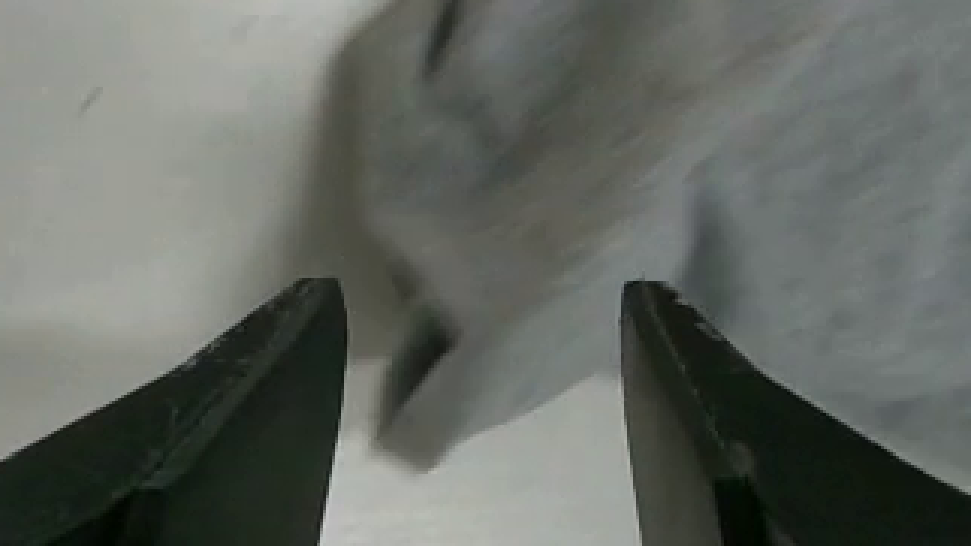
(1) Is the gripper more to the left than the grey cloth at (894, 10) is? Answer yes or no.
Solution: Yes.
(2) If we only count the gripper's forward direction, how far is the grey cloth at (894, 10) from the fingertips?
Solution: 13.3cm.
